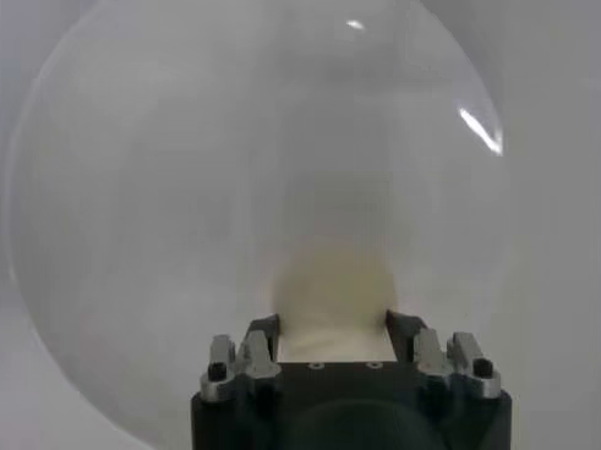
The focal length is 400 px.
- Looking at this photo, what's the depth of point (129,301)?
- About 23.5 centimetres.
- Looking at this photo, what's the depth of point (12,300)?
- About 22.7 centimetres.
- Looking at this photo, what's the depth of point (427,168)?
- About 28.5 centimetres.
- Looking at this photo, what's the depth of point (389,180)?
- About 28.1 centimetres.
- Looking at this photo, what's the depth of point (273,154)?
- About 25.7 centimetres.
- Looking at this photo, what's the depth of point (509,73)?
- About 31.2 centimetres.
